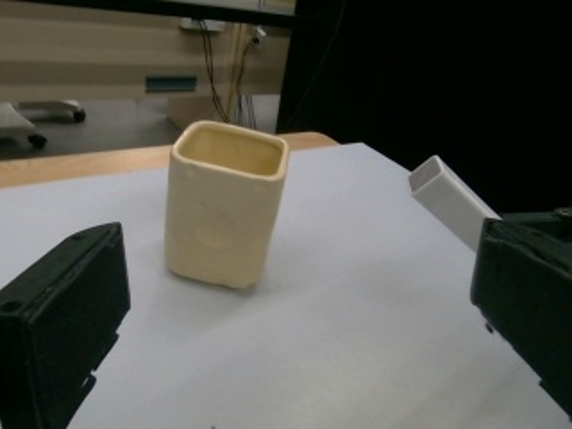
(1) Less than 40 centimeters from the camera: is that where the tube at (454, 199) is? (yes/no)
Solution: yes
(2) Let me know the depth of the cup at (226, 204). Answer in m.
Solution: 0.268 meters
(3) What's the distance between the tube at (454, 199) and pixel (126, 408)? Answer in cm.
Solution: 21.5 centimeters
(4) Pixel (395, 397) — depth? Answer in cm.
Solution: 27.0 centimeters
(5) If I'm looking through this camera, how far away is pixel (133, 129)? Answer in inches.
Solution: 77.6 inches
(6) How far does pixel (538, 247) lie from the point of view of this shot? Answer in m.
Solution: 0.078 meters
